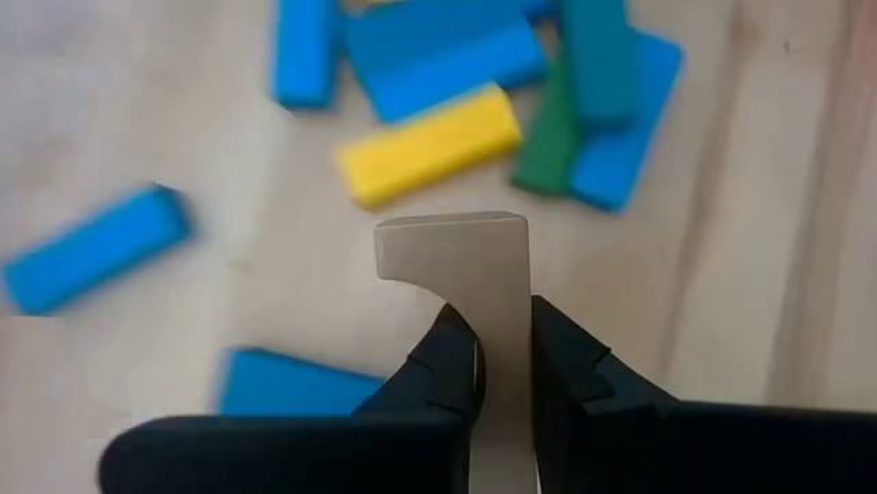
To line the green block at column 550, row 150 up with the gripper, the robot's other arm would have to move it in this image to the left.
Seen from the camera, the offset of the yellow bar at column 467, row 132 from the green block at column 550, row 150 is 3 centimeters to the left, 1 centimeter up and 0 centimeters forward.
